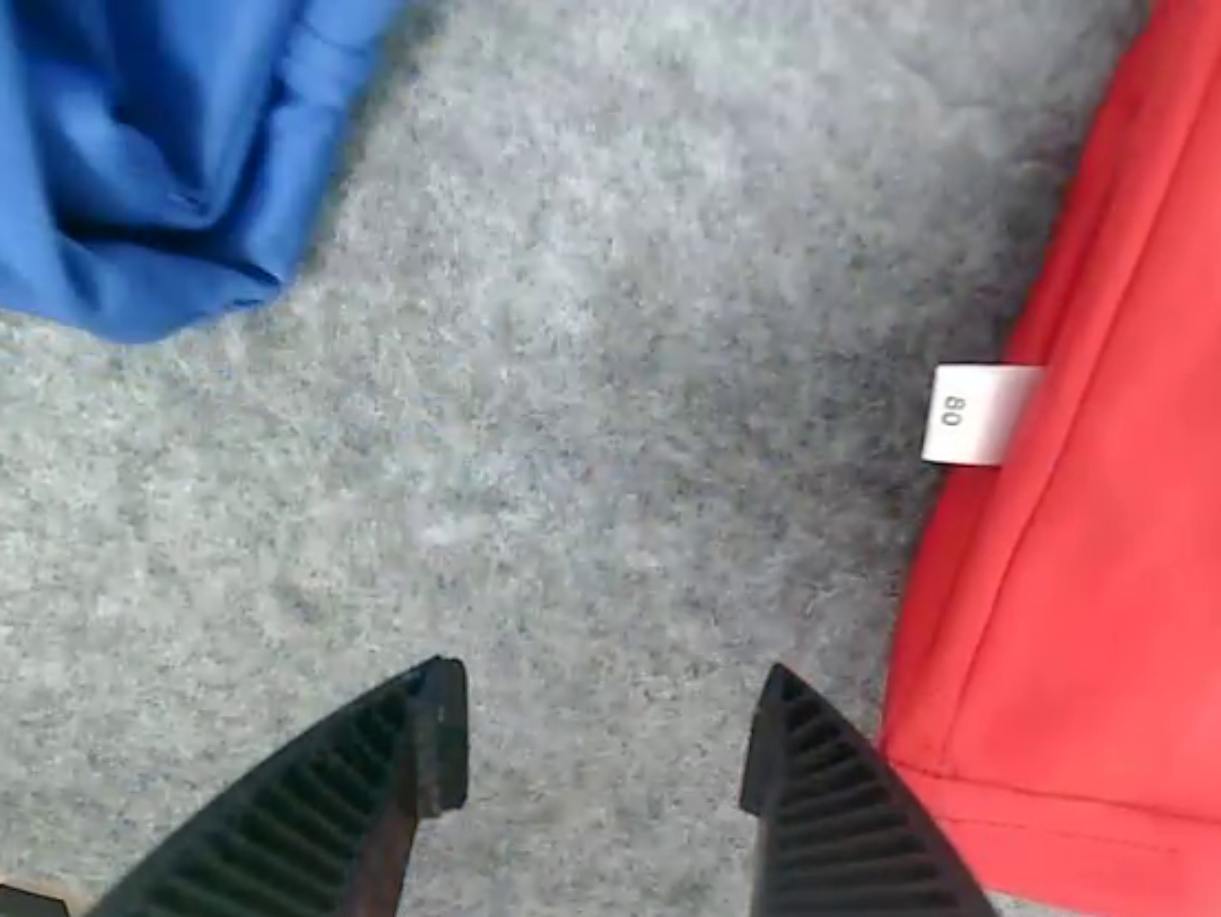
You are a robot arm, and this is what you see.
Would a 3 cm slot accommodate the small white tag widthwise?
yes
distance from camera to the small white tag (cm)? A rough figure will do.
15 cm
